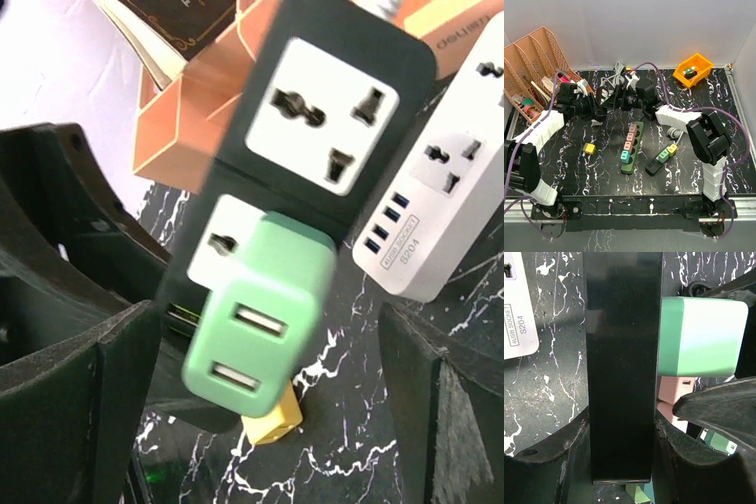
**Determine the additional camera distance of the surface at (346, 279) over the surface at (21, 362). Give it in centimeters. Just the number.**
21.9

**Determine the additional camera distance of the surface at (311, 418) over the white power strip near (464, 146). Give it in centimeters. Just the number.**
8.8

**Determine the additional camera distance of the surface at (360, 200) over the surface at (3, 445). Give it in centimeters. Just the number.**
6.4

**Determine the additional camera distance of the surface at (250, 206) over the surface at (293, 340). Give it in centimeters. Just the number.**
2.9

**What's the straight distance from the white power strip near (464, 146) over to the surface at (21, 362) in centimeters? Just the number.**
22.2

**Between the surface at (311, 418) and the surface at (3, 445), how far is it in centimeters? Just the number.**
27.6

